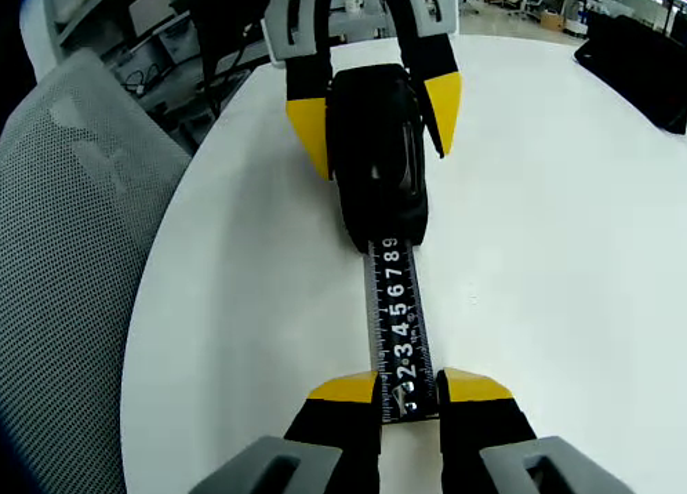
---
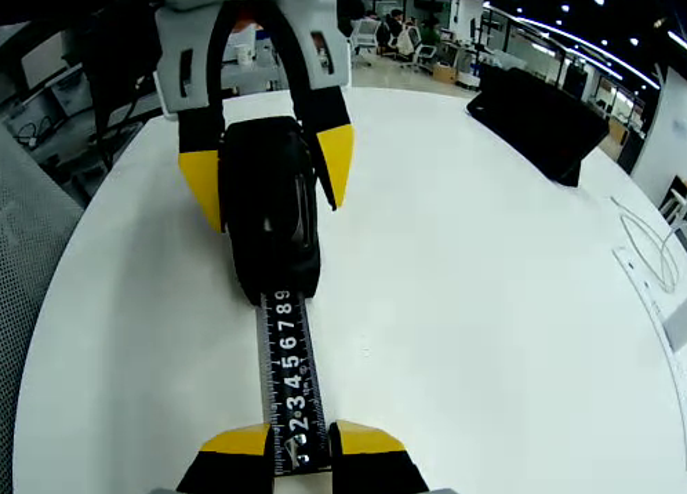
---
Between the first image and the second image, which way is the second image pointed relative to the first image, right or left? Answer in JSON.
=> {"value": "right"}
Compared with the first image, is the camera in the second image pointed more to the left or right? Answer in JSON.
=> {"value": "right"}
